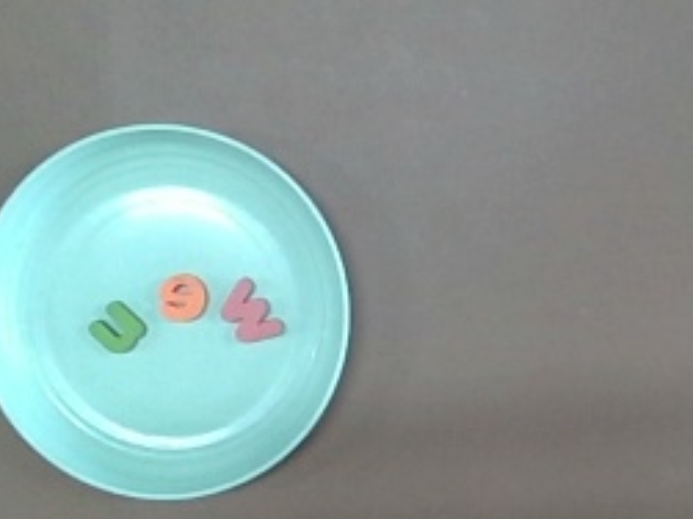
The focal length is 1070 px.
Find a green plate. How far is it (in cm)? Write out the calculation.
Location: (158, 429)
Edges: (162, 125), (162, 498)
Span in pixels = 498 - 125 = 373 px
True span: about 19.8 cm
Distance from the camera = focal length * true span / span in pixels = 1070 * 19.8 / 373 = 56.8 cm
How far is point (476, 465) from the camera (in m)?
0.590
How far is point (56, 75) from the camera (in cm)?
57.4
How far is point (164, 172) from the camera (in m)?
0.572
